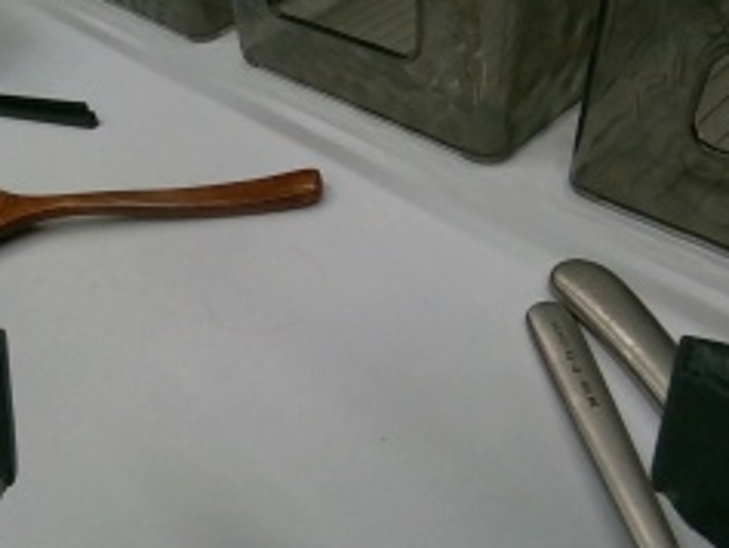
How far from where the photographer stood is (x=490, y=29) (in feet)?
0.719

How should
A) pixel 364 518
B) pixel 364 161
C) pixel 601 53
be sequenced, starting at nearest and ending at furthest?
pixel 364 518 → pixel 601 53 → pixel 364 161

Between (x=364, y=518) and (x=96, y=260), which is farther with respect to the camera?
(x=96, y=260)

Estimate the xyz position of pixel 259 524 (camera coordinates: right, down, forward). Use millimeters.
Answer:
(-25, 61, 158)

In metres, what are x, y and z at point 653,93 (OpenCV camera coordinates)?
(0.079, -0.050, 0.201)

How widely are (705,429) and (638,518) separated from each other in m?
0.081

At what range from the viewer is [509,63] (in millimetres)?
227

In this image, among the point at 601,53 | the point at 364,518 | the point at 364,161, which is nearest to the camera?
the point at 364,518

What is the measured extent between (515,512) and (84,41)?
0.334 m

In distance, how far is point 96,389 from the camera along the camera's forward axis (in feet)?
0.619

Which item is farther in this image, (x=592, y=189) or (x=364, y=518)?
(x=592, y=189)

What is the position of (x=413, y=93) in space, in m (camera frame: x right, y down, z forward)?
(0.017, -0.066, 0.255)

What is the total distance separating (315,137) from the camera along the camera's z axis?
0.897 ft

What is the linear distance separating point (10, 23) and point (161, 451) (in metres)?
0.340

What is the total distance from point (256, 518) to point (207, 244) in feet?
0.345

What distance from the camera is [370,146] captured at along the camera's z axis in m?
0.266

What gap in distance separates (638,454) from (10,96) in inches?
11.99

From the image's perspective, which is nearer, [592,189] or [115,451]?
[115,451]

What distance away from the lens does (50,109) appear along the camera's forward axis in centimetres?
29.9

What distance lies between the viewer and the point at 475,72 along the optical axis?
0.232 metres

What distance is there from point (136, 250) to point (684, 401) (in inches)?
7.46

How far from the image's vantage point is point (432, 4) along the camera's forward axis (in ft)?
0.742

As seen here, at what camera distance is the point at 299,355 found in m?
0.194
